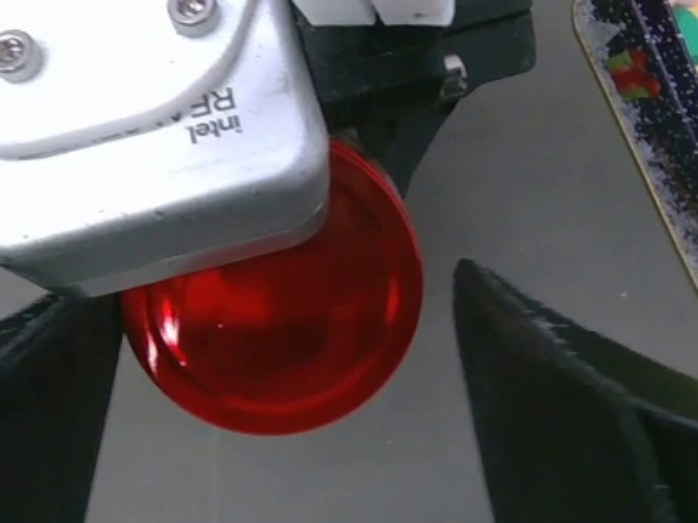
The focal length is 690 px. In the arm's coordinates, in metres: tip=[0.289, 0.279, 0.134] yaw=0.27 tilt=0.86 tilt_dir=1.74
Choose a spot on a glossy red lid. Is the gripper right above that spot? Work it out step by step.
Glossy red lid: at (278, 342)
Going straight down, the gripper lands at: (289, 283)
Gap right in the image: about -0.003 m
Gap up in the image: about -0.012 m
Image right, in the arm's axes = (cos(yaw), sin(yaw)) = (cos(0.27), sin(0.27)) = (0.964, 0.267)
Image up, in the arm's axes = (-sin(yaw), cos(yaw)) = (-0.267, 0.964)
Move = gap right * image right + gap up * image up = -0.003 * (0.964, 0.267) + (-0.012) * (-0.267, 0.964) = (0.000, -0.012) m
Goal = tip + move = (0.289, 0.279) + (0.000, -0.012) = (0.289, 0.267) m
Distance to move = sqrt(0.000^2 + (-0.012)^2) = 0.012 m
Lined up (within 0.02 m)? 0.012 < 0.02, so yes
